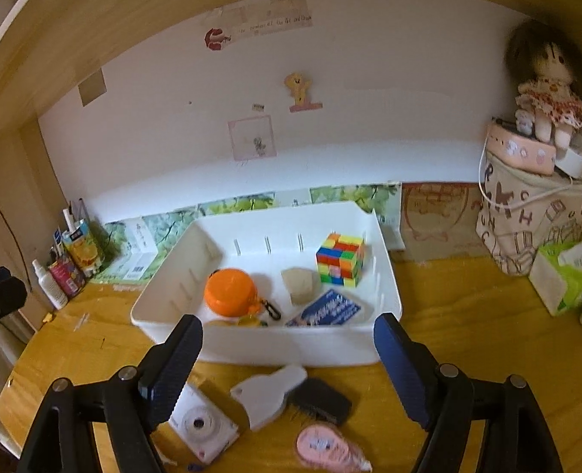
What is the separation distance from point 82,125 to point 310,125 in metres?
0.489

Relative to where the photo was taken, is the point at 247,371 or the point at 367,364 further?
the point at 247,371

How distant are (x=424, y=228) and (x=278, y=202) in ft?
0.906

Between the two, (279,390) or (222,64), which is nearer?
(279,390)

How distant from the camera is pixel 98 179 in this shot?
478 mm

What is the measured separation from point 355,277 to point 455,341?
168 mm

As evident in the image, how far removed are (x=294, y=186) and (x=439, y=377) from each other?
1.322ft

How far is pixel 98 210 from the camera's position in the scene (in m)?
0.525

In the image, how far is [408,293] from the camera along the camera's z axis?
1.132 feet

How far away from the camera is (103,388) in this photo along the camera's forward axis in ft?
0.187

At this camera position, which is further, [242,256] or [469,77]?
[242,256]

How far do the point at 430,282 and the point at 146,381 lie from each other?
38.4cm

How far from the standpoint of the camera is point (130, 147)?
0.431 meters

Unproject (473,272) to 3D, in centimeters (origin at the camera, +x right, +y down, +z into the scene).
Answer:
(28.9, 5.5, 34.5)

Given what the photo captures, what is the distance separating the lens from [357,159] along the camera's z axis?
15.92 inches

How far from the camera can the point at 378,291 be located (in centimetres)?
33.0

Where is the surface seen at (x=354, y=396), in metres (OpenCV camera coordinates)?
(0.068, 0.169, 0.240)

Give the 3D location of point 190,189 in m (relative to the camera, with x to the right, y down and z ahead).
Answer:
(-0.189, -0.090, 0.469)

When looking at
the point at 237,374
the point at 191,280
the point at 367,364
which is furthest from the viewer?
the point at 191,280

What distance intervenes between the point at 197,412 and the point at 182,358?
20.5 cm

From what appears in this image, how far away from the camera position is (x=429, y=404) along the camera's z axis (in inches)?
2.31

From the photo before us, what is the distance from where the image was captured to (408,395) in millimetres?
72

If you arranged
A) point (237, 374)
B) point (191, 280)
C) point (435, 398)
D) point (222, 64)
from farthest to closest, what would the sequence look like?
point (191, 280) > point (222, 64) > point (237, 374) > point (435, 398)
